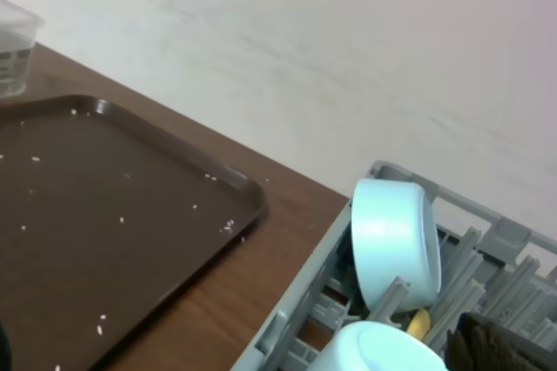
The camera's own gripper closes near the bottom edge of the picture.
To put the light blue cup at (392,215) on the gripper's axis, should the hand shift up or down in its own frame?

Down.

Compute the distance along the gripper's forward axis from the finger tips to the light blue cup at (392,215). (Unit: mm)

Roughly 230 millimeters.

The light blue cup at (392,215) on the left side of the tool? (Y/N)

N.

